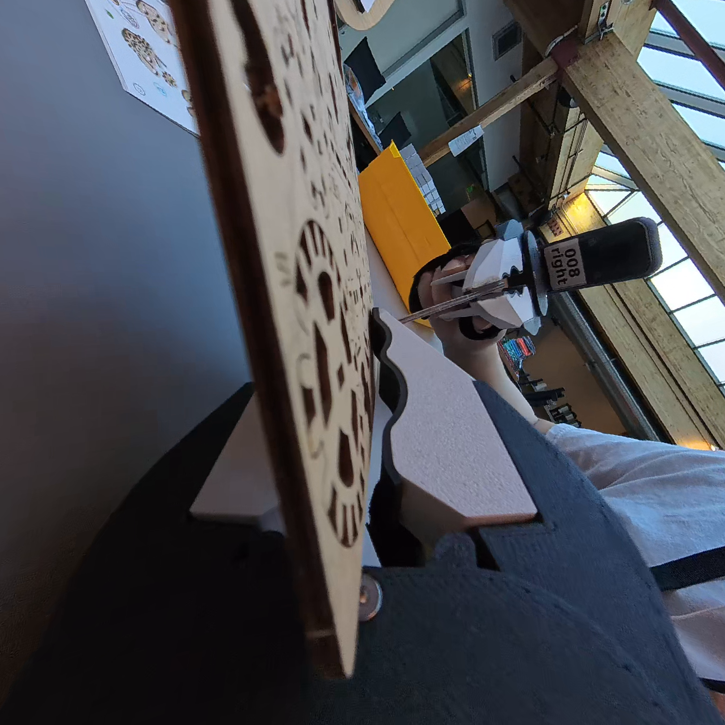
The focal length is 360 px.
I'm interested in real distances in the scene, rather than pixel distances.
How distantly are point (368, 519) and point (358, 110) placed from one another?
98.83 inches

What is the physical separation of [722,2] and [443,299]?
243.27 inches

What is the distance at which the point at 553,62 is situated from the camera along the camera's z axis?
12.932 ft

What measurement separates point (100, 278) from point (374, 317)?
9.3 cm

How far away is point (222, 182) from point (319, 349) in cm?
2.4

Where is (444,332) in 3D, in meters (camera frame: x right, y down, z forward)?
(0.082, -0.032, 0.357)

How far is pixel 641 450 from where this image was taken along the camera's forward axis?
0.381 meters

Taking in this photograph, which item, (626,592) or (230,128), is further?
(626,592)

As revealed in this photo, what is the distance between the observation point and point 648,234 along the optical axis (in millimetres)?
251

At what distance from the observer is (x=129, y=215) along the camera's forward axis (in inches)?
5.74

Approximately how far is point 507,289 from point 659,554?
235 mm

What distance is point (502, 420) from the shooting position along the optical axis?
3.30 inches

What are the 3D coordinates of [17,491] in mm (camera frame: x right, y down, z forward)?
(-75, 28, 82)

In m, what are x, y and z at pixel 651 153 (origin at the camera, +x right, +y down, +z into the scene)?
(3.004, -2.198, 3.572)

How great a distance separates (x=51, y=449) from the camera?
0.091 metres

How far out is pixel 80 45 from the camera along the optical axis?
0.166m

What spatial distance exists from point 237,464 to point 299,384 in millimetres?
42

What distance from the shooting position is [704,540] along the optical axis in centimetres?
27.3

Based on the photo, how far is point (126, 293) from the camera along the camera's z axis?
12.8 cm
